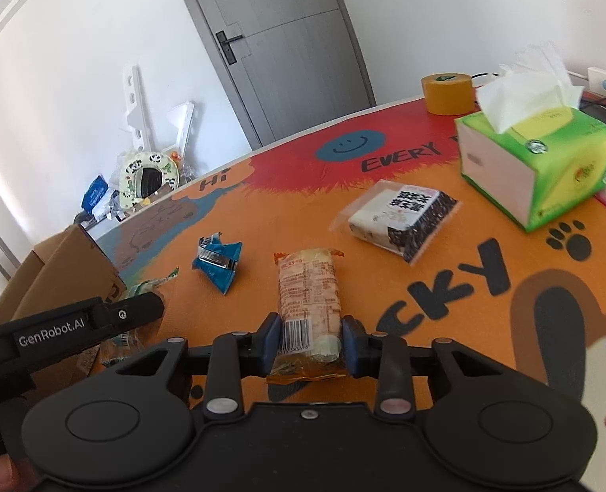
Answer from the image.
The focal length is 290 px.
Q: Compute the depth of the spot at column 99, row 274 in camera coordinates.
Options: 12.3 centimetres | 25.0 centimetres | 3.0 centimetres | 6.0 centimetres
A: 25.0 centimetres
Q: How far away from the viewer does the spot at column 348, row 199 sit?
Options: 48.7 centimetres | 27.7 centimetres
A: 27.7 centimetres
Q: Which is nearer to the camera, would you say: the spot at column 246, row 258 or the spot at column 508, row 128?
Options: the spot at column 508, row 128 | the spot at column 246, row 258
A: the spot at column 508, row 128
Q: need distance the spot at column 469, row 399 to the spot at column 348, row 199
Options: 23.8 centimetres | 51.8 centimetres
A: 23.8 centimetres
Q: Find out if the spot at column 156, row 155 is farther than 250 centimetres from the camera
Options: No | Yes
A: No
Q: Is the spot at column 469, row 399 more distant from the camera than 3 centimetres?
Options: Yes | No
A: Yes
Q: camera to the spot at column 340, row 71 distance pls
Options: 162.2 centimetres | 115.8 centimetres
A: 162.2 centimetres
